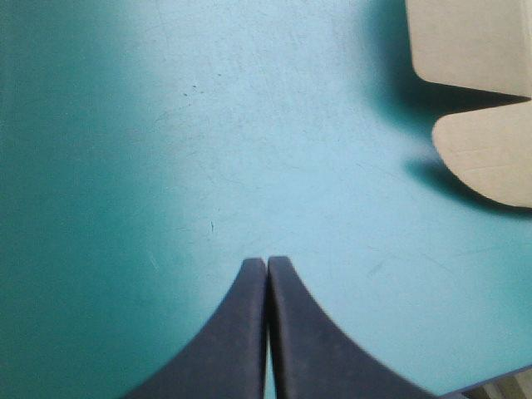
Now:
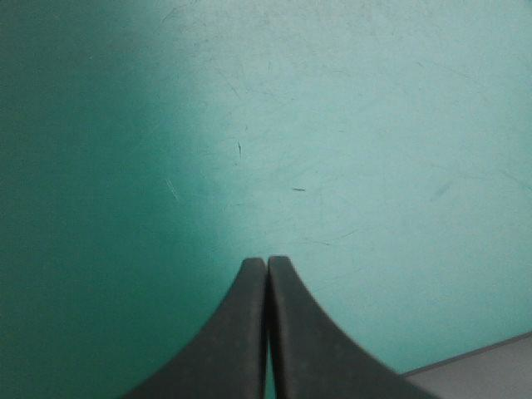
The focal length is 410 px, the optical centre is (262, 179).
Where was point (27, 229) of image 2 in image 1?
[22, 291]
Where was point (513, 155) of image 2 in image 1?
[432, 241]
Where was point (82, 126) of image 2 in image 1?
[80, 204]
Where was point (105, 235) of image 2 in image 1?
[91, 299]
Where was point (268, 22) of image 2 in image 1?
[241, 126]
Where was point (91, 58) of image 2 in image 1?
[93, 148]
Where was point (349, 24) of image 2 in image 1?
[305, 131]
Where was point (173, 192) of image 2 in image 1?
[153, 262]
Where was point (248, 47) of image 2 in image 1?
[224, 145]
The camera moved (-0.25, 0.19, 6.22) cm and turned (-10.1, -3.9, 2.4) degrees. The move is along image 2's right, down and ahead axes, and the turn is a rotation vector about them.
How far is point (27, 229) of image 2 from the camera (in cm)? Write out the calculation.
Same point in image 1: (22, 291)
Lens distortion: small
Corrected for the turn = (22, 291) rotated by (10.1, 3.9, -2.4) degrees = (68, 222)
Shift in x = 68 − 27 = 41 px
Pixels from centre = 68 − 262 = -194 px
Depth = (focal length × move right − pixels from centre × move ahead) / shift = (410 × (-0.25) − (-194) × 6.22) / 41 = (-102.5 − (-1206.68)) / 41 = 1104.18 / 41 = 26.9 cm
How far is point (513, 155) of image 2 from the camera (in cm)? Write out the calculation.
Same point in image 1: (432, 241)
Lens distortion: small
Corrected for the turn = (432, 241) rotated by (10.1, 3.9, -2.4) degrees = (465, 161)
Shift in x = 465 − 513 = -48 px
Pixels from centre = 465 − 262 = 203 px
Depth = (focal length × move right − pixels from centre × move ahead) / shift = (410 × (-0.25) − 203 × 6.22) / (-48) = (-102.5 − 1262.66) / (-48) = -1365.16 / (-48) = 28.4 cm
